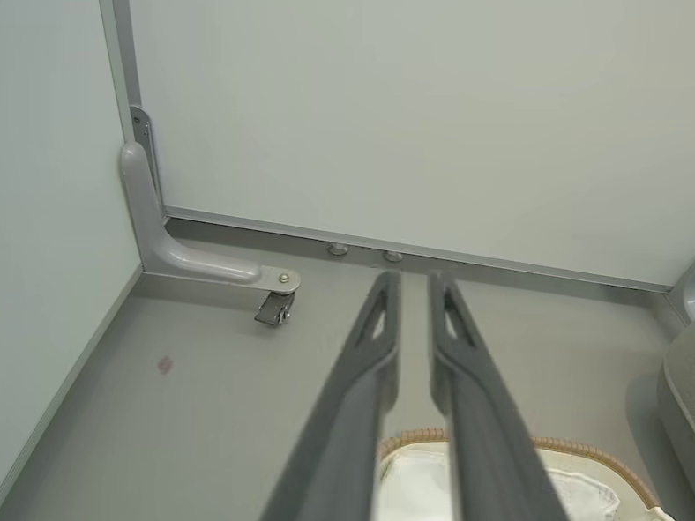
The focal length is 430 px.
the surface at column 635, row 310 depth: 32.3 inches.
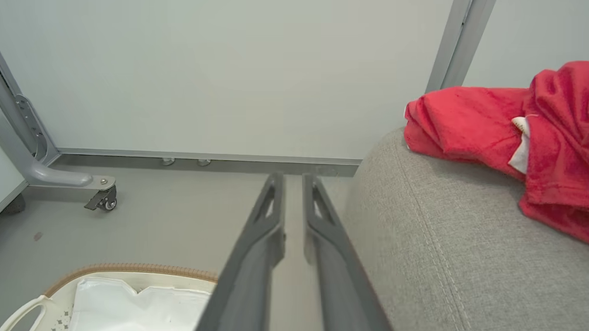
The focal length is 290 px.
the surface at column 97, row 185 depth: 26.3 inches.
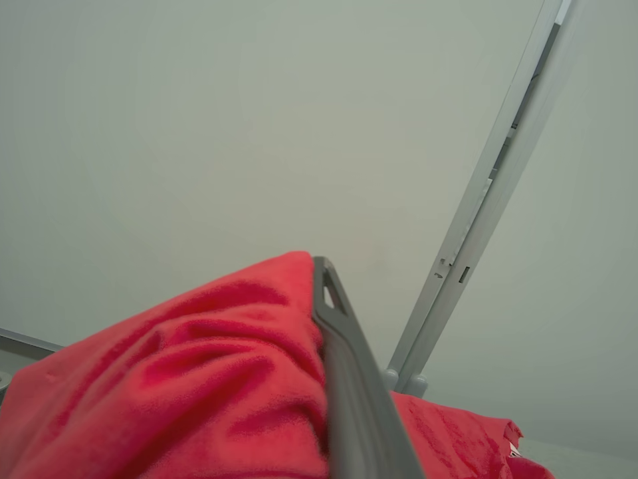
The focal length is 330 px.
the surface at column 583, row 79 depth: 21.6 inches.
